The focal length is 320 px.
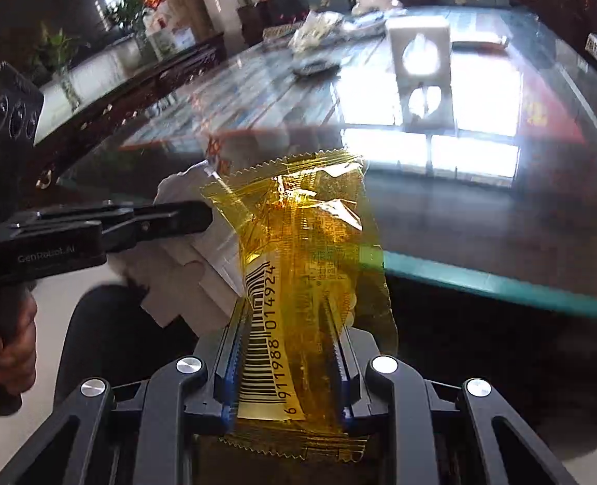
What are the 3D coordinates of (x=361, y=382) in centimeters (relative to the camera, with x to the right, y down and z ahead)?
(1.7, 3.7, 7.7)

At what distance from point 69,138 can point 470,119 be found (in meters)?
1.629

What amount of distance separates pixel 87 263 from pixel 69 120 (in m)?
1.596

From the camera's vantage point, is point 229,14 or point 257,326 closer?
point 257,326

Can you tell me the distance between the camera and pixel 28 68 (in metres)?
1.165

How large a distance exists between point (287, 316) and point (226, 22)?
2801 mm

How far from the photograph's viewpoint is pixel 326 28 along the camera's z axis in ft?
2.063

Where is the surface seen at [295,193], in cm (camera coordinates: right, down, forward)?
(-0.1, -1.7, 10.8)

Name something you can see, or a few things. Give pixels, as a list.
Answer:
- television [40, 13]
- yellow see-through snack wrapper [310, 241]

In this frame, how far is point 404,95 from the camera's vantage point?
1.160ft

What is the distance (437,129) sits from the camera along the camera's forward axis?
0.916 feet

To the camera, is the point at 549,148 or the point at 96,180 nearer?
the point at 549,148

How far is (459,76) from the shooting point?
366 mm

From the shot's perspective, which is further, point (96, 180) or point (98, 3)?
point (98, 3)

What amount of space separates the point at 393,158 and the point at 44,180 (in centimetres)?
157.5

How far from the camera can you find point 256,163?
31.5 cm

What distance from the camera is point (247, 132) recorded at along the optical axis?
38.0cm

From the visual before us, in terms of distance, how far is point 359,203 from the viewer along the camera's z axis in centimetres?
11.4
